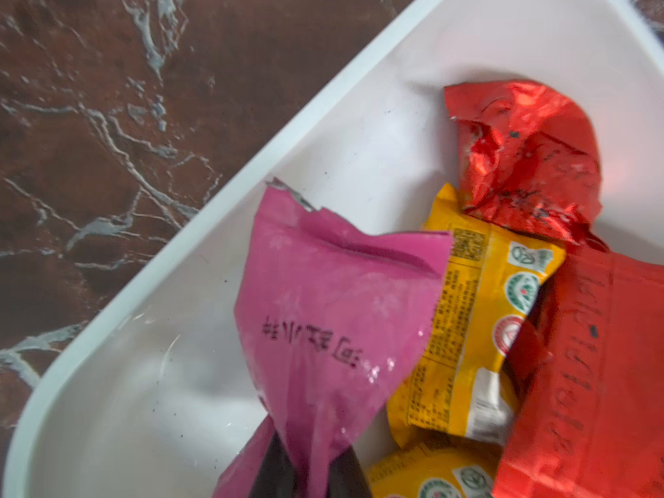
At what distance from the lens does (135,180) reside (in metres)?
0.141

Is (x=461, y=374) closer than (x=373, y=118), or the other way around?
(x=461, y=374)

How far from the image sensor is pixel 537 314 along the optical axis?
0.137 m

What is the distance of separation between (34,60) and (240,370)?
0.155 metres

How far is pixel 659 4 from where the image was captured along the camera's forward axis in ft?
0.701

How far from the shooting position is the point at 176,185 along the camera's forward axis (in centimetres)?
14.5

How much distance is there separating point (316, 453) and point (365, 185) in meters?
0.119

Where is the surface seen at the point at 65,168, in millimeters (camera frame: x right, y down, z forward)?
(-116, -33, 134)

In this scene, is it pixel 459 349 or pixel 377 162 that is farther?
pixel 377 162

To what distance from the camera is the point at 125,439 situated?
5.44 inches

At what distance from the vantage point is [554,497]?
0.109 metres

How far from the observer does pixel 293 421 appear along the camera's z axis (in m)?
0.072

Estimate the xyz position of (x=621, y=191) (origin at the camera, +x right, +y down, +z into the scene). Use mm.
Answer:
(131, -24, 160)

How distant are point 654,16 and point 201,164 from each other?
0.911ft

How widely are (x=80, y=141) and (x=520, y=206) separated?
0.189 m

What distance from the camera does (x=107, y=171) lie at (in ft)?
0.453

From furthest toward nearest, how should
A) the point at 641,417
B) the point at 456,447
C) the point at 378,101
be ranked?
the point at 378,101, the point at 456,447, the point at 641,417

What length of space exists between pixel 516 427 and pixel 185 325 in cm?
13.5

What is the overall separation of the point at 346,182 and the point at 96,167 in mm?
113

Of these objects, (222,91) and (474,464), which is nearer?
(474,464)

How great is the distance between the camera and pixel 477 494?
4.66 inches

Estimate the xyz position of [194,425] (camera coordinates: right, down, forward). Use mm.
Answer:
(-63, 75, 145)

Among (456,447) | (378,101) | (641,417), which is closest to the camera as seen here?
(641,417)
